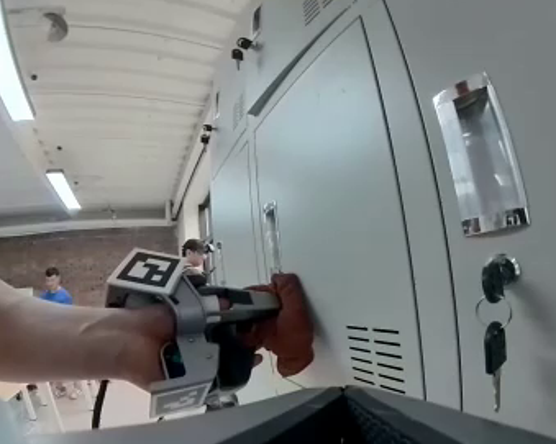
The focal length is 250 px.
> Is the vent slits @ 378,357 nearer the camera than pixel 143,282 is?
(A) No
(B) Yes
(B) Yes
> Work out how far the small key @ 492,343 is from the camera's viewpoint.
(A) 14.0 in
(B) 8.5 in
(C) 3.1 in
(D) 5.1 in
(C) 3.1 in
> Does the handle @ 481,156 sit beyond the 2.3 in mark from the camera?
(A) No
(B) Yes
(B) Yes
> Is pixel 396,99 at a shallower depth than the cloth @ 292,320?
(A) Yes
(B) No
(A) Yes
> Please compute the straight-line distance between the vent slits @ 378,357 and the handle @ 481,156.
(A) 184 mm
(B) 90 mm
(A) 184 mm
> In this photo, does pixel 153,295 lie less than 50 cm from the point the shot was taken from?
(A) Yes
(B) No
(A) Yes
